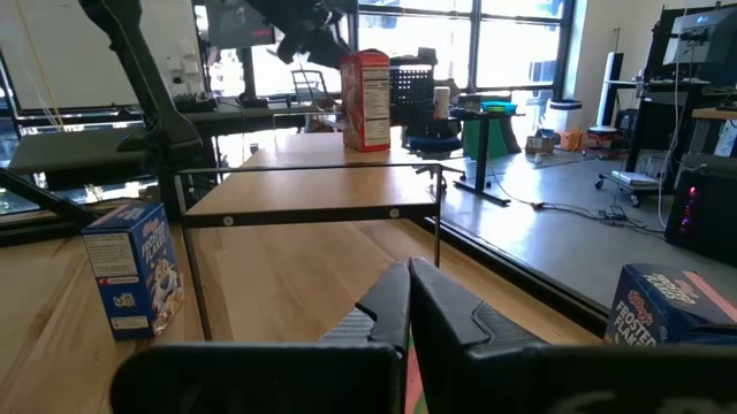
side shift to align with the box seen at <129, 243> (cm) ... 23 left
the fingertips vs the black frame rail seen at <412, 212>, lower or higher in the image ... lower
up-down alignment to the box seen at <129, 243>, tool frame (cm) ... 9 down
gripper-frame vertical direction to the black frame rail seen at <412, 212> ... down
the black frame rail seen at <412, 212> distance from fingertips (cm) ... 19
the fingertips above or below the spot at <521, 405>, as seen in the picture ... above
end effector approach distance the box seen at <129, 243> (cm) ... 20
